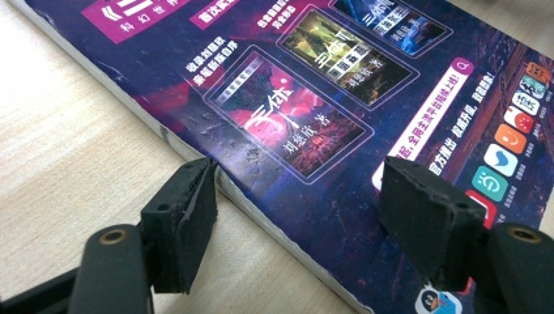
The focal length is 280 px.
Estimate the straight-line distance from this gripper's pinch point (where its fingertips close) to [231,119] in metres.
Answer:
0.036

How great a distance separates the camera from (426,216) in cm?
7.0

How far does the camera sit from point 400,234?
82 mm

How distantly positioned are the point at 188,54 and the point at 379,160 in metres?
0.093

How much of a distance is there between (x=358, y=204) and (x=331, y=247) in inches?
0.68

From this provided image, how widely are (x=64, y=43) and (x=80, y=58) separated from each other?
1.1cm

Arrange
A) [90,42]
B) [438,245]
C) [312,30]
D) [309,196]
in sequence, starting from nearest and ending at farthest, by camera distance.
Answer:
[438,245] → [309,196] → [90,42] → [312,30]

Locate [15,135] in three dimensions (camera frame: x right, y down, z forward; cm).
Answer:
(-10.2, -0.8, 10.9)

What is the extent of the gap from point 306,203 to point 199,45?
0.087 m

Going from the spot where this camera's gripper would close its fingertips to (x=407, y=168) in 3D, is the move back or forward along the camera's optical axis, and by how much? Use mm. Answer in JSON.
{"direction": "back", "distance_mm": 30}

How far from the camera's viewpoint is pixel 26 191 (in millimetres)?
100

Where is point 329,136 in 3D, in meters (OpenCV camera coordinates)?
(0.022, -0.008, 0.117)

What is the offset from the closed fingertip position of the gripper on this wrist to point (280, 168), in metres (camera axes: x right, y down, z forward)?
(-0.008, -0.003, -0.005)

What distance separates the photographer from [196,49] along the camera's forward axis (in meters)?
0.128

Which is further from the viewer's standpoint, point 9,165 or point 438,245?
point 9,165

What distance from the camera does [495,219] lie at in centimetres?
10.1

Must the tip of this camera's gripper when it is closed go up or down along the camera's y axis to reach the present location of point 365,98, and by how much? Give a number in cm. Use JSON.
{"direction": "up", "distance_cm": 3.4}

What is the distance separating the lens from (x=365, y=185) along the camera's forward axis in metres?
0.098

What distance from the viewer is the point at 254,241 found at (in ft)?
0.339

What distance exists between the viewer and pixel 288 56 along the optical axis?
134mm

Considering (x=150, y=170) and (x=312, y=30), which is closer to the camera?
(x=150, y=170)

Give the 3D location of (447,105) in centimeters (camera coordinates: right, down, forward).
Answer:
(8.1, -2.5, 13.4)

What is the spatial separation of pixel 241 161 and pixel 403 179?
55 mm

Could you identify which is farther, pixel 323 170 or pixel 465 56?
pixel 465 56

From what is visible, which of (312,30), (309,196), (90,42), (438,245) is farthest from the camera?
(312,30)

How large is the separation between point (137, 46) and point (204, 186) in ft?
0.271

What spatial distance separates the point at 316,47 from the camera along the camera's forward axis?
0.140 metres
